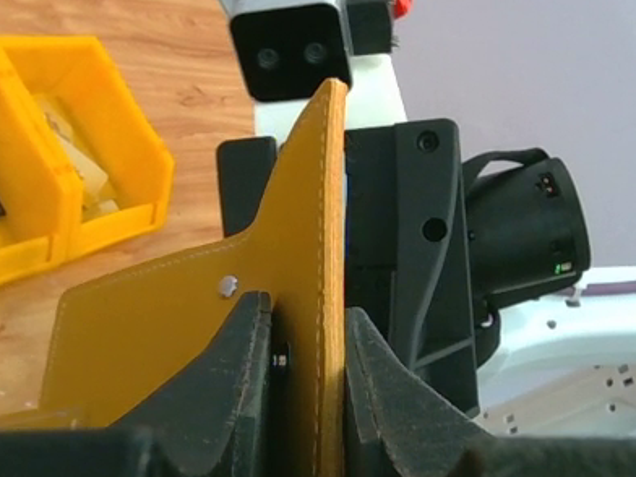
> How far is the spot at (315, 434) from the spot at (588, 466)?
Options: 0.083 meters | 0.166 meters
0.083 meters
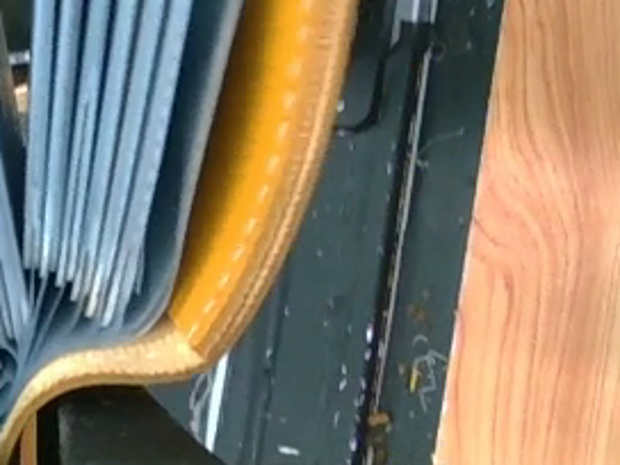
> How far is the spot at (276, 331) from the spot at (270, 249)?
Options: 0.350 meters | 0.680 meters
0.350 meters
